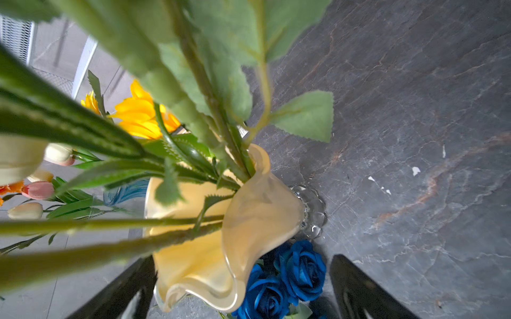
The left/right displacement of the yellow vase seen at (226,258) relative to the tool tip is 1.2 cm left.
